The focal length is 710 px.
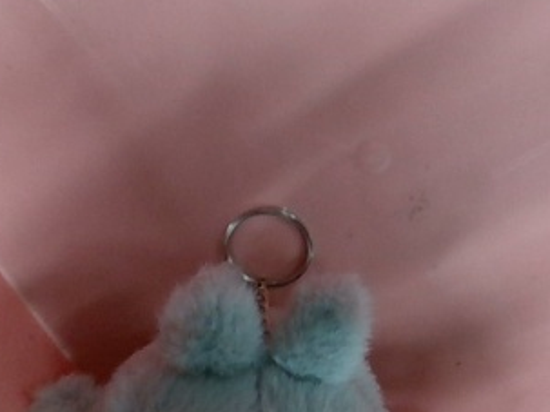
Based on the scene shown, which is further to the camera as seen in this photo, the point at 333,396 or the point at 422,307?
the point at 422,307

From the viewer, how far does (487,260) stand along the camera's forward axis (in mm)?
196

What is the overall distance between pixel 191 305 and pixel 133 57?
0.206 feet

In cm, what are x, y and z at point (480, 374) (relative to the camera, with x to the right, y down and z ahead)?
(6.3, 5.2, 21.4)

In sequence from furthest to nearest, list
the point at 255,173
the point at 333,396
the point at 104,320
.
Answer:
the point at 104,320
the point at 255,173
the point at 333,396

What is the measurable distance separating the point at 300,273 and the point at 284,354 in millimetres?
43

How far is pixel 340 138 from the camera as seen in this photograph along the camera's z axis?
181 millimetres

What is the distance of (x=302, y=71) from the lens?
0.17 metres

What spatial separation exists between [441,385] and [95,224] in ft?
0.38

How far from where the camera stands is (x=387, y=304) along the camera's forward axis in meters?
0.20

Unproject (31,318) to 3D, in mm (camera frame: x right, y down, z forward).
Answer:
(-71, 33, 212)

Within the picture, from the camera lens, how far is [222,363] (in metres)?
0.16

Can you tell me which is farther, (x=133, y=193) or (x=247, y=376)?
(x=133, y=193)

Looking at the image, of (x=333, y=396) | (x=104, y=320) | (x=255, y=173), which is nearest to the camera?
(x=333, y=396)

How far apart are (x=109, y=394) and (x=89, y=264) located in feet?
0.14

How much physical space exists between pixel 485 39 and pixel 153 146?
8.8 cm

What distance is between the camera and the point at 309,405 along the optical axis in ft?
0.52

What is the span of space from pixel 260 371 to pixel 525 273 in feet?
0.28

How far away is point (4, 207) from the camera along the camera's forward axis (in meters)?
0.20

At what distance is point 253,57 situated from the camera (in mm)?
173

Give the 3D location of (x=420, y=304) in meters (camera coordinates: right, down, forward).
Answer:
(0.043, 0.029, 0.203)

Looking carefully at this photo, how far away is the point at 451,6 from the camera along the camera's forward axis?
164 millimetres

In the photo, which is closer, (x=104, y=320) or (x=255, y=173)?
(x=255, y=173)
